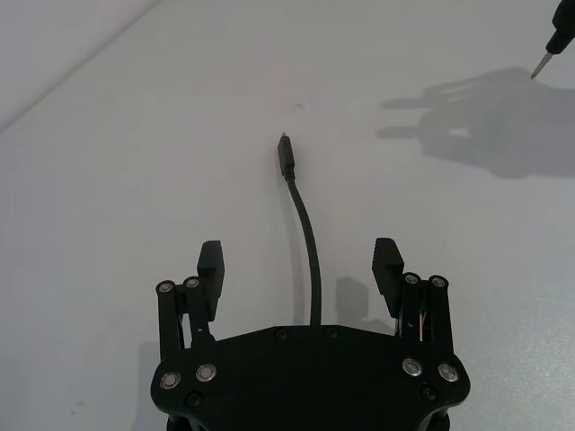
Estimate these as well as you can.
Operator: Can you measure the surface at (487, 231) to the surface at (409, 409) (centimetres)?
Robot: ~16 cm.
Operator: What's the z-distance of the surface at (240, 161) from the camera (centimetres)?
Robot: ~29 cm.
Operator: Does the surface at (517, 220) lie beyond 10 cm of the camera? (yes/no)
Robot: Yes.
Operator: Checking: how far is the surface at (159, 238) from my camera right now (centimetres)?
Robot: ~25 cm.
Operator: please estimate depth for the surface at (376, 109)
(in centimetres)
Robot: ~30 cm.
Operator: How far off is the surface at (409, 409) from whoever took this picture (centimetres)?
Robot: ~9 cm.
